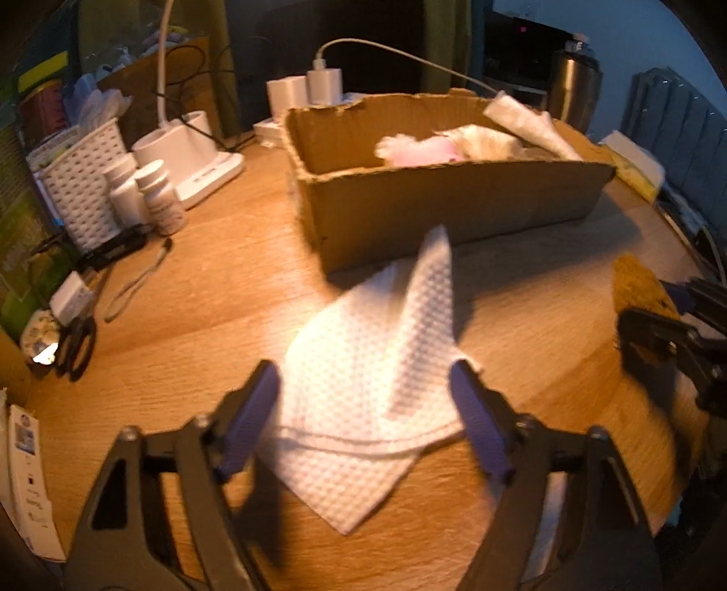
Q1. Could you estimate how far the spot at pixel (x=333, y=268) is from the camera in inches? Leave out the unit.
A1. 6.2

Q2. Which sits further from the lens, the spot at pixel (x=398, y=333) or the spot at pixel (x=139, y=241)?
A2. spot at pixel (x=139, y=241)

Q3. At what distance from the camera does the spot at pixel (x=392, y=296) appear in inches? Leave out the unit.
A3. 5.4

